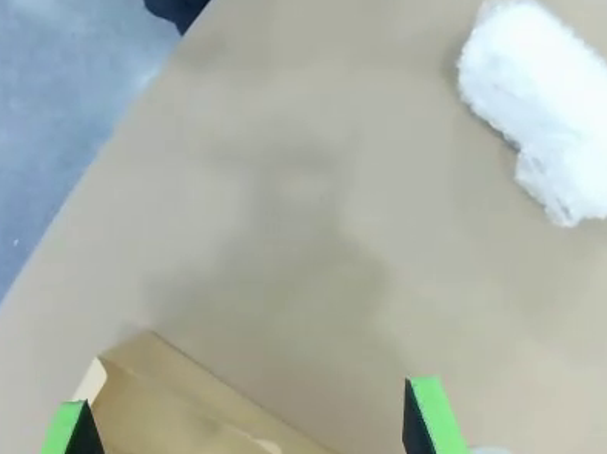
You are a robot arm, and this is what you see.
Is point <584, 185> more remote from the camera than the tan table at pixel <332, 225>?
nope
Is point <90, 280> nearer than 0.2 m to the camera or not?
nope
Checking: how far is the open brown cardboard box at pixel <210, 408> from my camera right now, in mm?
342 mm
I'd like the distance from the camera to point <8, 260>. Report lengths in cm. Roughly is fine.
139 cm
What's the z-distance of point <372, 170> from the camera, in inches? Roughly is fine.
16 in
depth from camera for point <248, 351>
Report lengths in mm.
405 mm
